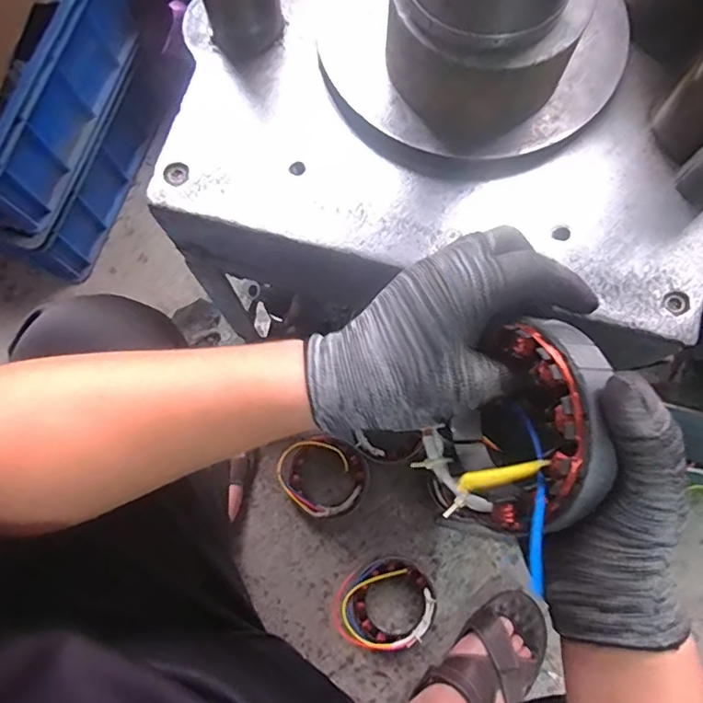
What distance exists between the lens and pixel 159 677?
1.023 feet

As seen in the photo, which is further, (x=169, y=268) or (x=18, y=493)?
(x=169, y=268)

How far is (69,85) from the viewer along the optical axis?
0.740 m

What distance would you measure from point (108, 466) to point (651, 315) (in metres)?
0.404

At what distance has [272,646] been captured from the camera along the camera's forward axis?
47.9 cm

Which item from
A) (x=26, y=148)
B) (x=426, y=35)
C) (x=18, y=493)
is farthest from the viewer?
(x=26, y=148)

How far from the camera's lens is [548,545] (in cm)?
29.0

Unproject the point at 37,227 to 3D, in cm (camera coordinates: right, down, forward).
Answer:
(-44.4, -17.5, 77.2)

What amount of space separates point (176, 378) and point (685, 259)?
0.401m

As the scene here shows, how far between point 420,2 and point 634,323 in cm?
28.4

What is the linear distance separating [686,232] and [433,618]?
588 mm

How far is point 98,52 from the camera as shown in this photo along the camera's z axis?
2.553 ft

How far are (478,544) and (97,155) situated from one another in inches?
32.53

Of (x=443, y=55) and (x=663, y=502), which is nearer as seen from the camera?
(x=663, y=502)

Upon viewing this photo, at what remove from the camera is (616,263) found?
0.442 metres

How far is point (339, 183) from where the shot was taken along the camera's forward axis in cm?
46.3

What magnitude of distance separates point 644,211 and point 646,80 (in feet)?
0.415

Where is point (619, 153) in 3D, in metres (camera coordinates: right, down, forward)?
(0.227, -0.168, 0.463)

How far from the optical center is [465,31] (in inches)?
14.48

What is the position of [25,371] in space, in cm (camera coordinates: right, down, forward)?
(-19.2, 1.2, 32.1)

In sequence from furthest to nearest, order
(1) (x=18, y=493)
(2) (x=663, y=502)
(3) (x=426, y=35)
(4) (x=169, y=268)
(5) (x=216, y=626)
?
(4) (x=169, y=268) > (5) (x=216, y=626) > (3) (x=426, y=35) > (1) (x=18, y=493) > (2) (x=663, y=502)

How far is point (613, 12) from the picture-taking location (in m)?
0.475

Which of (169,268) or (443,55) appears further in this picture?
(169,268)
